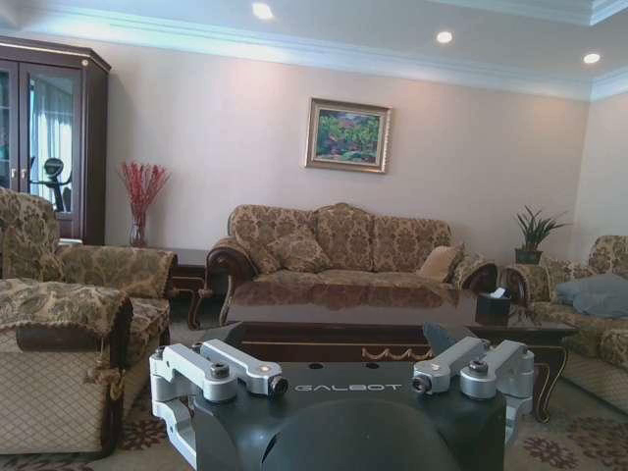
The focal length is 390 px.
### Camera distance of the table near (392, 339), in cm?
174.7

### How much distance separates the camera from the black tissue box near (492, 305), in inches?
79.1

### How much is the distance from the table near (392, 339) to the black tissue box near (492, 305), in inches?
25.1

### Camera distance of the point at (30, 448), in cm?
136.5

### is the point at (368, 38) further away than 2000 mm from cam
Yes

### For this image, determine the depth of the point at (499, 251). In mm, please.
4035

